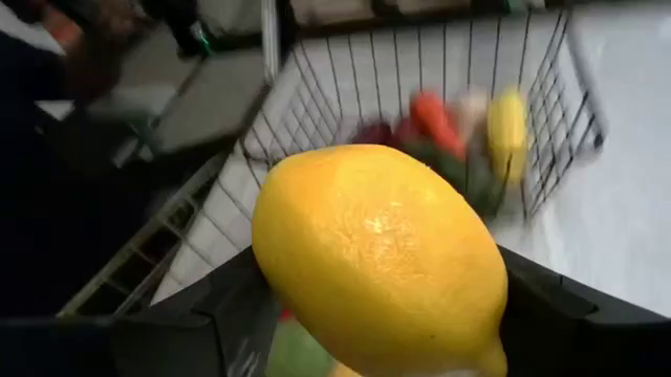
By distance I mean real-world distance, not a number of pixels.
Compute the norm of the vector from pixel (191, 304) to pixel (542, 224). Tell me briefly. Straight-line distance, pixel (191, 304) to pixel (542, 224): 15.0 inches.
Is pixel (542, 224) or is pixel (634, 300) the farther one from the camera? Use a full sentence. Comparing pixel (634, 300) and pixel (542, 224), the more distant object is pixel (542, 224).
distance from pixel (592, 265) to pixel (625, 175)? Use a full sentence. Between pixel (592, 265) and pixel (625, 175), the distance is 5.0 inches.
Between pixel (482, 314) and pixel (634, 300), how far is it? Use a full sentence. The segment joining pixel (634, 300) and pixel (482, 314) has a length of 12.9 inches.
camera to pixel (317, 211) distance pls
Use a full sentence. Judging by eye, pixel (317, 211) is 2.8 inches from the camera.
Let me know the depth of pixel (592, 265). Use a full sentence. In camera coordinates, pixel (592, 265) has a depth of 12.4 inches.
